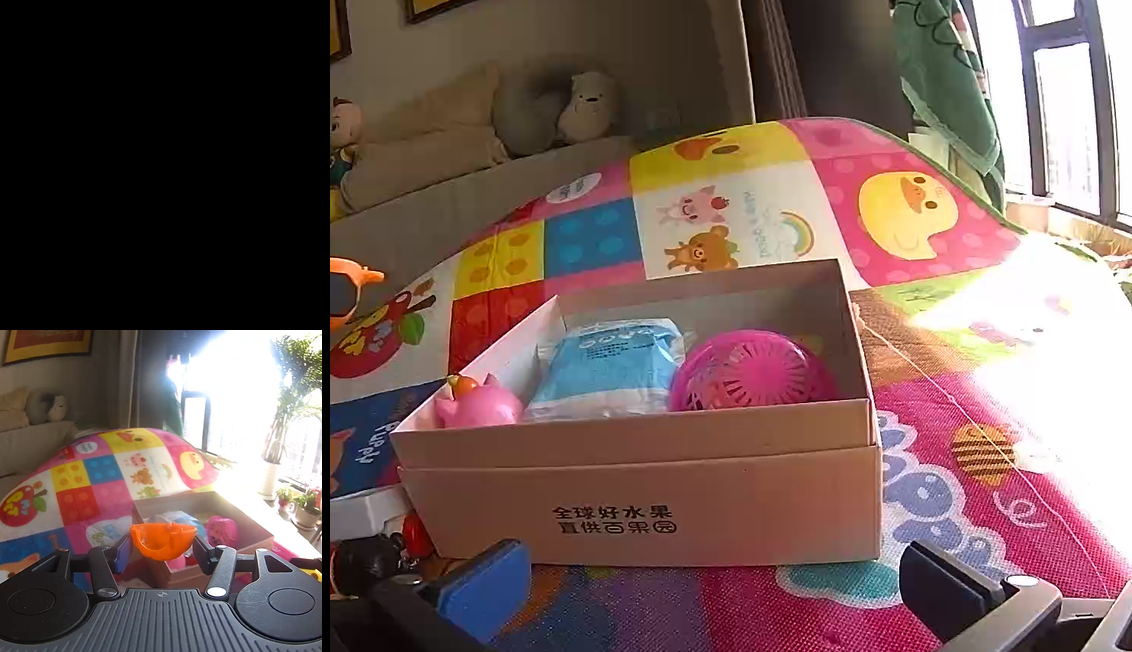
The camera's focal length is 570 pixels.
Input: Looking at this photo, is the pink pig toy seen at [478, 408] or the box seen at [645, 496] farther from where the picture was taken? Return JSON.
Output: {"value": "pink pig toy"}
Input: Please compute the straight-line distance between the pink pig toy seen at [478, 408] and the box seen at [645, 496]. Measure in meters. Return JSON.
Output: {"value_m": 0.099}
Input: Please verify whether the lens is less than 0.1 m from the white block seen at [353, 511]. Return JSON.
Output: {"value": false}
